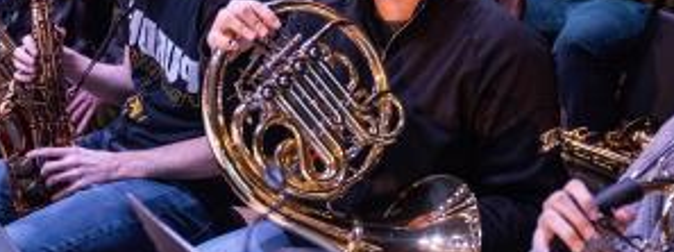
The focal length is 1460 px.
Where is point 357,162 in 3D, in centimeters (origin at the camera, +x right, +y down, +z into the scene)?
(4, 7, 274)

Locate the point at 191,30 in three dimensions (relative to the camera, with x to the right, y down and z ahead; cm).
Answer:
(-34, -22, 345)

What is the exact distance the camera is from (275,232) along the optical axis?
10.1 ft

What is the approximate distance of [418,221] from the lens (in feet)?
8.63

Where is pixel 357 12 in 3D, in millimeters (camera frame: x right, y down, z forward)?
(42, -235, 3023)

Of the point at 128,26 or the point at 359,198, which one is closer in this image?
the point at 359,198

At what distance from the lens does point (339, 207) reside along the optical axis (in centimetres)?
278

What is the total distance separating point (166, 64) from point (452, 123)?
3.12 ft

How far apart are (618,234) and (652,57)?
6.60 ft

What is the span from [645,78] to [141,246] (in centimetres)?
153

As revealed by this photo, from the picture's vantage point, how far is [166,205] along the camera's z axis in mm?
3359

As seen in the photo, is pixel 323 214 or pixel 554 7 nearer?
pixel 323 214

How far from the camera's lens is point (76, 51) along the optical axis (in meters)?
4.08

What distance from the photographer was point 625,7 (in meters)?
5.19

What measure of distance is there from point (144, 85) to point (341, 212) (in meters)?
1.02

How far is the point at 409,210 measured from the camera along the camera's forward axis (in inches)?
105

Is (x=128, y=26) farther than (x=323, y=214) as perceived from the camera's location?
Yes

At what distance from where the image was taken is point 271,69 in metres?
2.86

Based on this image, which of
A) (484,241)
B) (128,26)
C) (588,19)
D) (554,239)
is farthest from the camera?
(588,19)

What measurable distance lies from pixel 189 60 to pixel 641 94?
138 cm

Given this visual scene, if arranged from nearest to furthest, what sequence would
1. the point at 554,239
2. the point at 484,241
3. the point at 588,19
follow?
the point at 554,239 → the point at 484,241 → the point at 588,19

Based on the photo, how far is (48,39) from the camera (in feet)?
12.5

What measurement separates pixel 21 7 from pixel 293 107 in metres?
1.71
